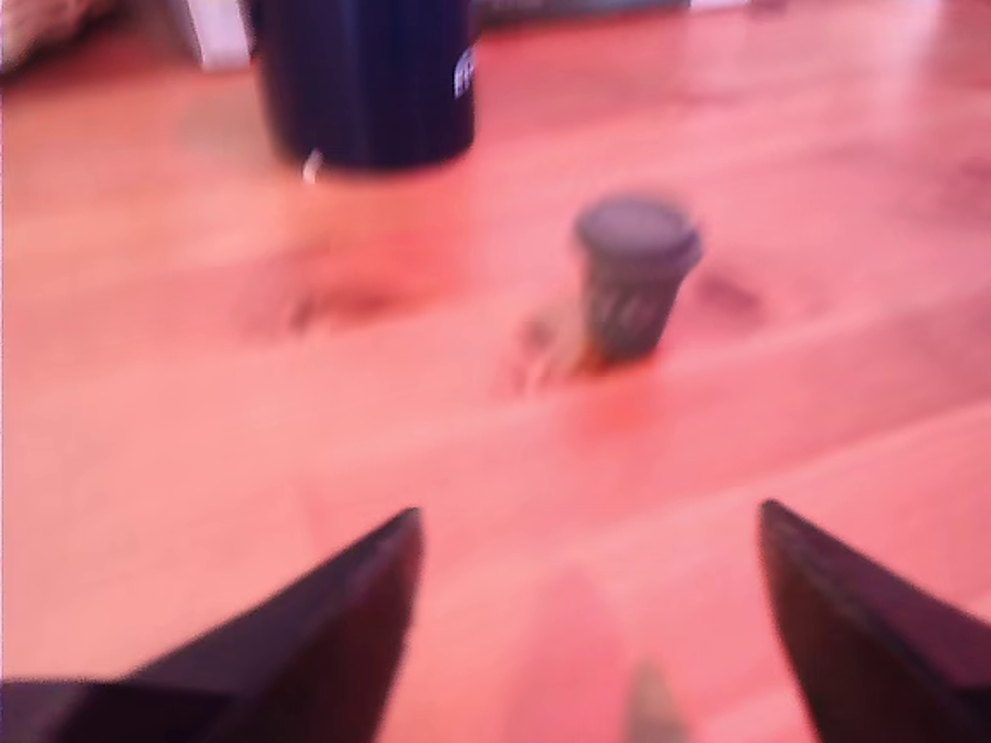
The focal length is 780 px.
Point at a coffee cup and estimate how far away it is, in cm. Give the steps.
Position in the image: (363, 43)
Endpoints: (252, 55), (472, 55)
Span in the image = 472 - 252 = 220 px
Physical span ≈ 7.7 cm
Distance from the camera = focal length * physical span / span in the image = 780 * 7.7 / 220 = 27.3 cm
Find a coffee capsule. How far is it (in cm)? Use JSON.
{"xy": [635, 274], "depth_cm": 19.8}
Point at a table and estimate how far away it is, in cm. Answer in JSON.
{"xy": [895, 351], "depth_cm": 23.6}
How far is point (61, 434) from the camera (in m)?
0.196
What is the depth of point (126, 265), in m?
0.247
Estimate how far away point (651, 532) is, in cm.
18.4
